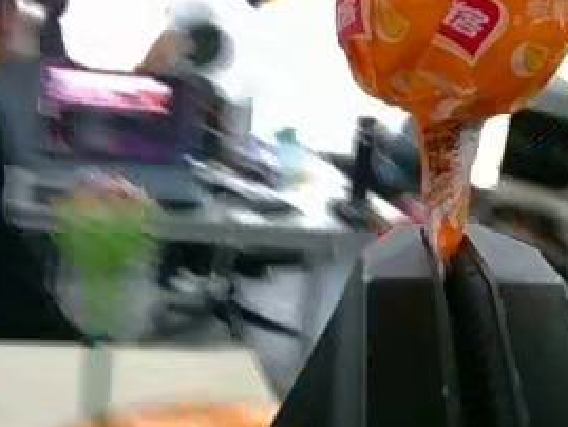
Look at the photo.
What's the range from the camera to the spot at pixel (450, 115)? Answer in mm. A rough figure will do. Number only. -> 91
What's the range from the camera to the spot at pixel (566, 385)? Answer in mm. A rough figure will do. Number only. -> 65
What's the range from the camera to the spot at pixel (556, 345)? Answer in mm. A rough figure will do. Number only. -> 69
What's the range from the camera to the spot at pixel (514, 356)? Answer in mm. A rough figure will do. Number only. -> 67
